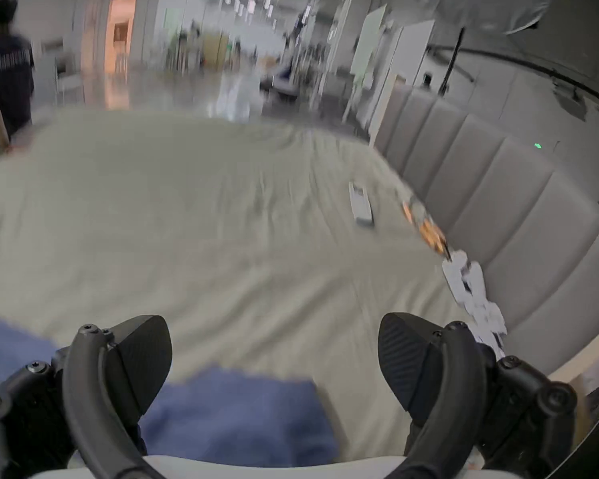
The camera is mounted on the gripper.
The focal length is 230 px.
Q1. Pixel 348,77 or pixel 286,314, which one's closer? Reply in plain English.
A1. The nearer one is pixel 286,314.

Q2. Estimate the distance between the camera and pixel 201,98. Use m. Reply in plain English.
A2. The depth is 2.77m.

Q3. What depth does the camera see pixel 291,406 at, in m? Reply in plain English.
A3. Around 0.22m.

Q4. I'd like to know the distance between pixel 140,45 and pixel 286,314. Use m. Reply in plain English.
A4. Just about 7.71m.

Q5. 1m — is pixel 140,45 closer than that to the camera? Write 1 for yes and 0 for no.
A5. 0

